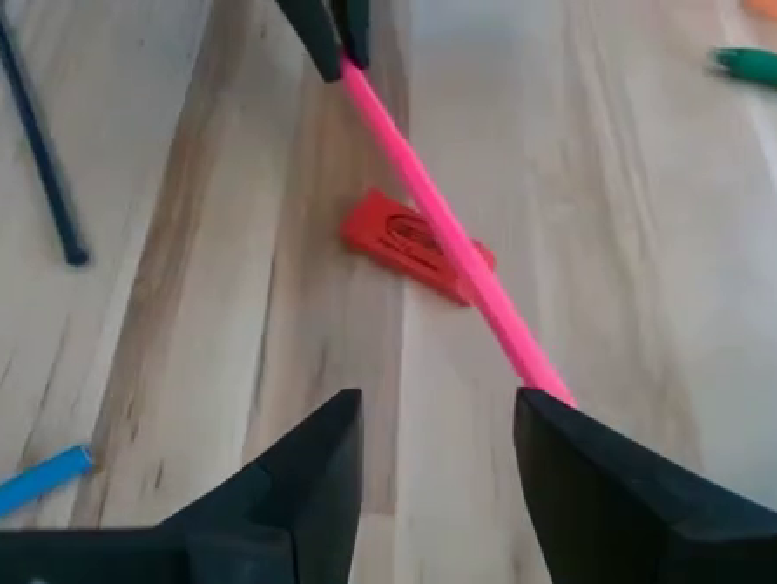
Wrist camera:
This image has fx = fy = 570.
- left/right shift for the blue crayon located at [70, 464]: 0.099 m left.
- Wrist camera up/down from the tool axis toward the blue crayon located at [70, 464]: Down.
